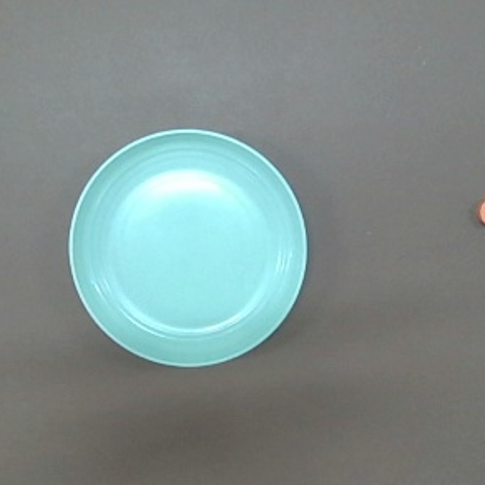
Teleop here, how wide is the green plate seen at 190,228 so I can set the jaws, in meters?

About 0.196 meters

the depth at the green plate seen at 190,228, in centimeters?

About 54.9 centimeters

